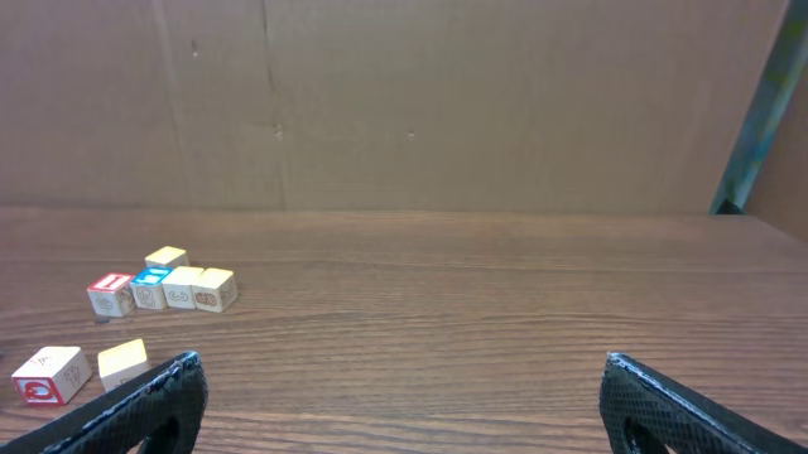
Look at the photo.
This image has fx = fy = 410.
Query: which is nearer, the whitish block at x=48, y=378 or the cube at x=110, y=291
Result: The whitish block, I think.
